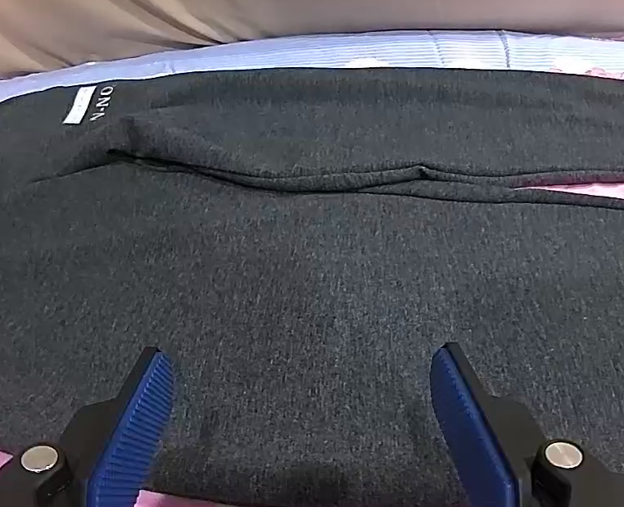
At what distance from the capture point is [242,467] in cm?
16.0

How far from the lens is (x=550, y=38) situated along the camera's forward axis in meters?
0.43

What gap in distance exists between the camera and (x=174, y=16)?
1.463 feet

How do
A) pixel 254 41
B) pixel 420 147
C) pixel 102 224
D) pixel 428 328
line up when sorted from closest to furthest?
pixel 428 328 → pixel 102 224 → pixel 420 147 → pixel 254 41

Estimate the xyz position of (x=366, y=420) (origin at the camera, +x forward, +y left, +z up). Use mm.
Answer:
(172, -19, -59)

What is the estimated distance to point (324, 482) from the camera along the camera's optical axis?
0.15m

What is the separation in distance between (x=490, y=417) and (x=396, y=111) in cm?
28.9

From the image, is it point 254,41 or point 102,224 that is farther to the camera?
point 254,41

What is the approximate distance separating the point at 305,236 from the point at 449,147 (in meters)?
0.12

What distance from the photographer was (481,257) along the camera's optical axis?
0.23m

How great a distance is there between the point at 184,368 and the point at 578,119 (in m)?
0.31

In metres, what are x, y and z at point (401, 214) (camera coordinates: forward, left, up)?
(0.259, -0.047, 0.020)

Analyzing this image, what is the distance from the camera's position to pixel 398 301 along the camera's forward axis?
0.21 m

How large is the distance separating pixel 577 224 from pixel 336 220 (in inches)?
5.10

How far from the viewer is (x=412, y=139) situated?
313 mm

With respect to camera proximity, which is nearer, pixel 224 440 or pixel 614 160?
pixel 224 440

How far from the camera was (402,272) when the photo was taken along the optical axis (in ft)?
0.74

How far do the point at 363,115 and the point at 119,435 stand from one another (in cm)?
29.7

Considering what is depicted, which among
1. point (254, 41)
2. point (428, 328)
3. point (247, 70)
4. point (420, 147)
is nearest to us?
point (428, 328)

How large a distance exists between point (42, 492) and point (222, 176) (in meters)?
0.24

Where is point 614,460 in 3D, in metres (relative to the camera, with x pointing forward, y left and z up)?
(0.146, -0.108, -0.075)

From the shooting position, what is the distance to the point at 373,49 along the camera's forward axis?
0.43 meters

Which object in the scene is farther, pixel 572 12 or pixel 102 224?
pixel 572 12
